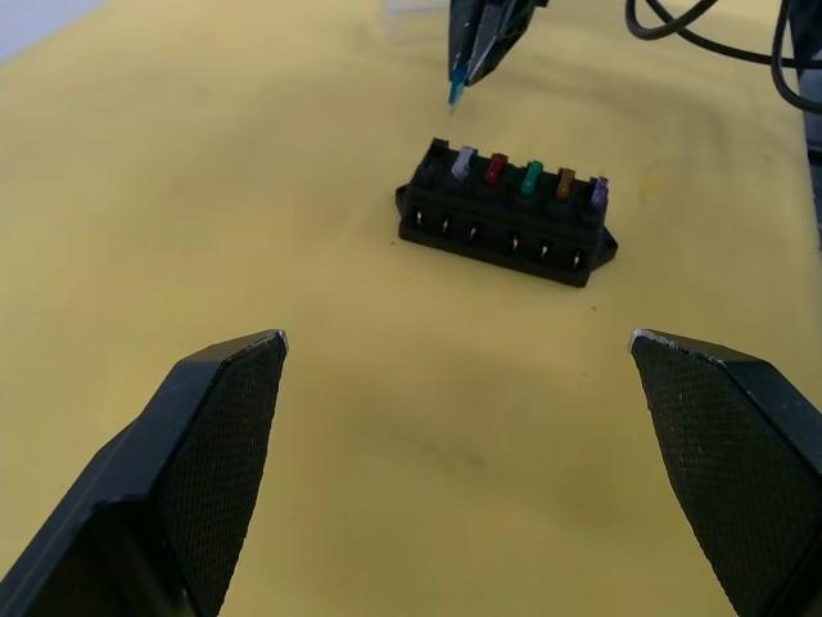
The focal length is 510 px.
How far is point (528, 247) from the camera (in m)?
0.237
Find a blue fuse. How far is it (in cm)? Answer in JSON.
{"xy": [460, 167], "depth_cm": 23.5}
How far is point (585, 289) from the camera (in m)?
0.237
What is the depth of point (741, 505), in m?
0.069
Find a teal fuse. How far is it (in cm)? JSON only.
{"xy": [534, 167], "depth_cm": 23.1}
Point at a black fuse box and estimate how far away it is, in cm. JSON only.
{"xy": [543, 234], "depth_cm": 23.0}
